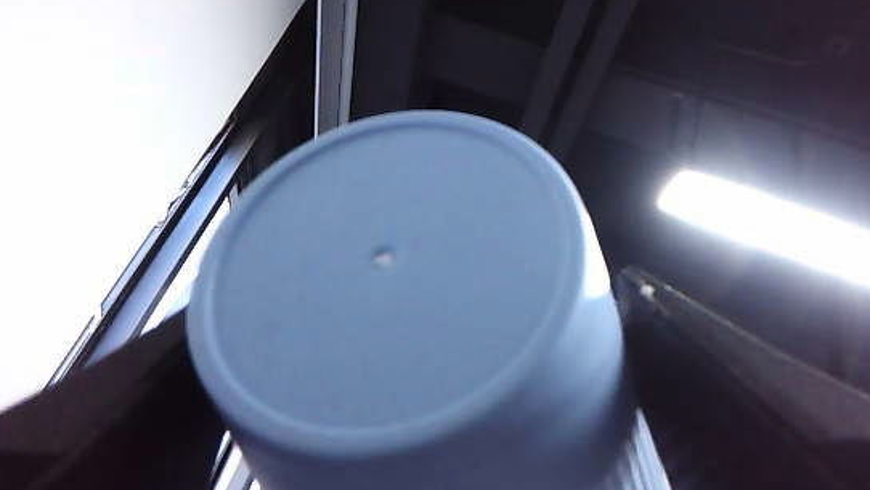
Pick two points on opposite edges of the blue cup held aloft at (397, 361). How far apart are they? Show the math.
Real size ≈ 5.3 cm
Edges: (221, 414), (614, 298)
Apparent size = √((614 - 221)² + (414 - 298)²) = 410 px
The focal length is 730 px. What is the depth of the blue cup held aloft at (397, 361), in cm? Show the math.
Depth = focal length × real size / apparent size = 730 × 5.3 / 410 = 9.4 cm
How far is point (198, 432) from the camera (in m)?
0.108
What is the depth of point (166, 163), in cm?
137.3
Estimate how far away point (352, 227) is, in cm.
10.5
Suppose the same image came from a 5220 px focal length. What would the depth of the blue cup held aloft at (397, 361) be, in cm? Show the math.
Depth = focal length × real size / apparent size = 5220 × 5.3 / 410 = 67.5 cm
